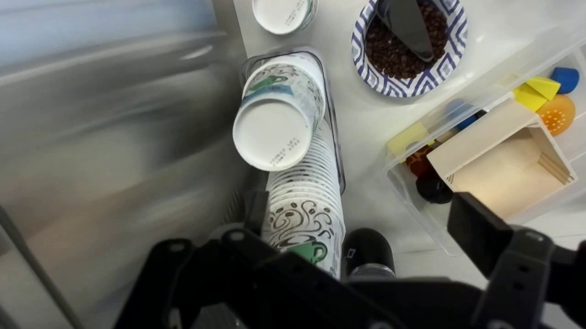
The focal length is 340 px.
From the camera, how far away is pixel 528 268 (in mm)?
91

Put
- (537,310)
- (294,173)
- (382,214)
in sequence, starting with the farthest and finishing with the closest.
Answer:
(382,214) → (294,173) → (537,310)

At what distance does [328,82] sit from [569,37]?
0.332 metres

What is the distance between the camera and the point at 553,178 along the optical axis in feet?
1.538

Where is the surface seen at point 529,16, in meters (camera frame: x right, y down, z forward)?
(0.316, -0.202, 0.454)

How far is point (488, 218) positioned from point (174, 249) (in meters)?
0.115

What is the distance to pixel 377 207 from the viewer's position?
0.607m

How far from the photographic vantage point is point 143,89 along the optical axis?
0.852 ft

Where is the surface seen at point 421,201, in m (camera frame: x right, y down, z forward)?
(0.200, 0.057, 0.532)

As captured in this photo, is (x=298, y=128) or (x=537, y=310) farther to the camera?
(x=298, y=128)

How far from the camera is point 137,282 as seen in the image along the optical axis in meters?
0.092

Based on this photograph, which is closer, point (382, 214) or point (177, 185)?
point (177, 185)

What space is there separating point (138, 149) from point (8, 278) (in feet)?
0.471

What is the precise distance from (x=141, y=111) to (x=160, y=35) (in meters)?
0.070

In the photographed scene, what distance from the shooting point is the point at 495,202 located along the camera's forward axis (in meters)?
0.512

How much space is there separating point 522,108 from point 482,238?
0.372m

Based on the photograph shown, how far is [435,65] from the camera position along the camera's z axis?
0.474 metres

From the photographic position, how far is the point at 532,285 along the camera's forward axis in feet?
0.279

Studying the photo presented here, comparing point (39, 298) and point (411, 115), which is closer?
point (39, 298)

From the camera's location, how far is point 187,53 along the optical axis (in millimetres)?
333

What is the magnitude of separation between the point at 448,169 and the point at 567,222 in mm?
336

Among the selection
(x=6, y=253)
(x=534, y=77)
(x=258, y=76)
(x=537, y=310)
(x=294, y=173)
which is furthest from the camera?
(x=534, y=77)

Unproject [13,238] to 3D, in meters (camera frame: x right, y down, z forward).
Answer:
(-0.102, 0.026, 0.121)
